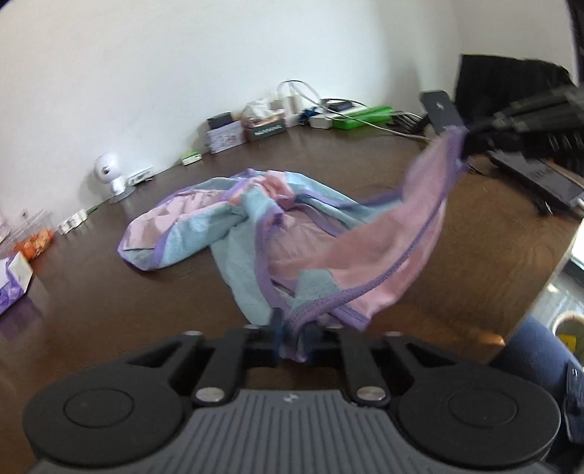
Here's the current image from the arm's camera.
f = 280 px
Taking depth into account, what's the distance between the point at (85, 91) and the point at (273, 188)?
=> 69.2 cm
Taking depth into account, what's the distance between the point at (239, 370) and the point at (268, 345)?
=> 2.2 cm
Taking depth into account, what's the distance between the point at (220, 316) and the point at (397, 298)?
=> 13.9 cm
